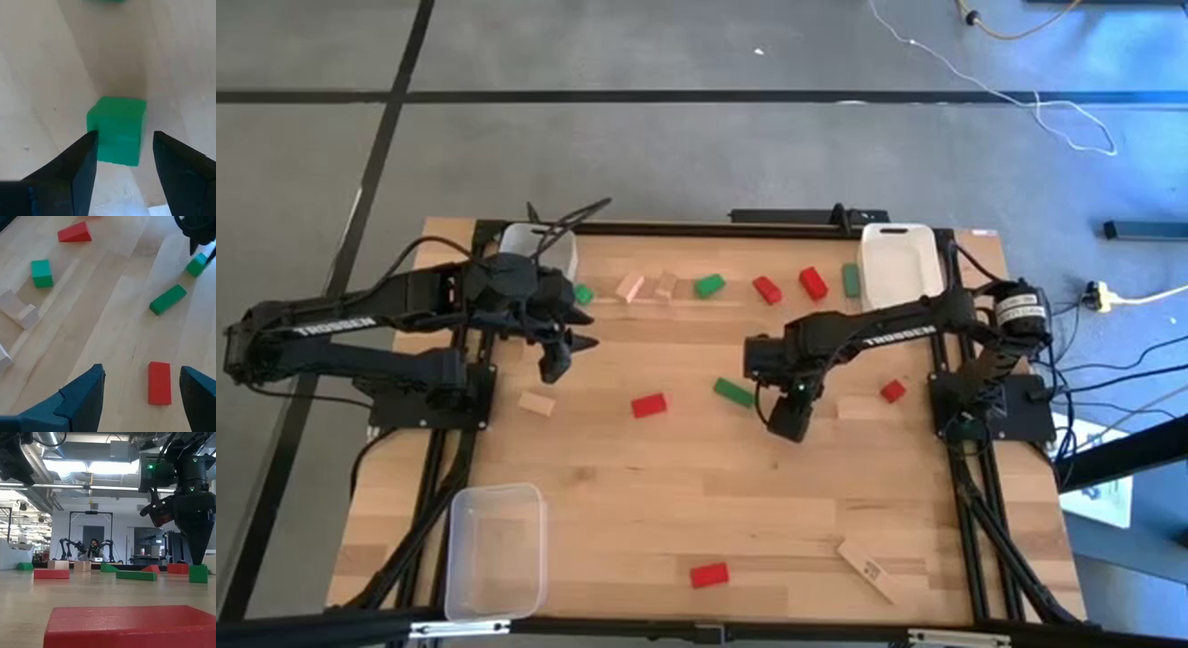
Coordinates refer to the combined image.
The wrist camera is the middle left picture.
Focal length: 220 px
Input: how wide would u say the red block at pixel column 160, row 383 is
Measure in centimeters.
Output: 3.4 cm
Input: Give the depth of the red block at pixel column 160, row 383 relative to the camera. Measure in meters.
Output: 0.319 m
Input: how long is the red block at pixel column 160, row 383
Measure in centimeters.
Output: 6.4 cm
